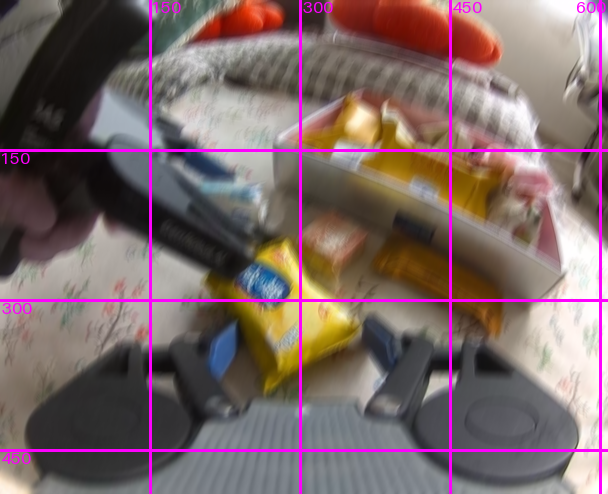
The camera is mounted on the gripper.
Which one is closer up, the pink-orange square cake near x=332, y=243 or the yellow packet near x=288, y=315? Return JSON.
{"answer": "yellow packet"}

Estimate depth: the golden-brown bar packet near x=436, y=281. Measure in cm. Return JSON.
{"answer_cm": 16.8}

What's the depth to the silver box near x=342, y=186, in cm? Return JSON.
{"answer_cm": 20.2}

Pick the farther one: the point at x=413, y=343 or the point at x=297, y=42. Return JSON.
{"answer": "point at x=297, y=42"}

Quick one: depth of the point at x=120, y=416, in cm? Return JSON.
{"answer_cm": 4.5}

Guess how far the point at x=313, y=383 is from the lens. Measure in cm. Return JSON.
{"answer_cm": 13.9}

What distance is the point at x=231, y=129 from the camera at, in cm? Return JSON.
{"answer_cm": 30.8}

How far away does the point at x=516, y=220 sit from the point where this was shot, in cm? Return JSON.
{"answer_cm": 15.9}

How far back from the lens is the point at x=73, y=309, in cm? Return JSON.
{"answer_cm": 15.3}

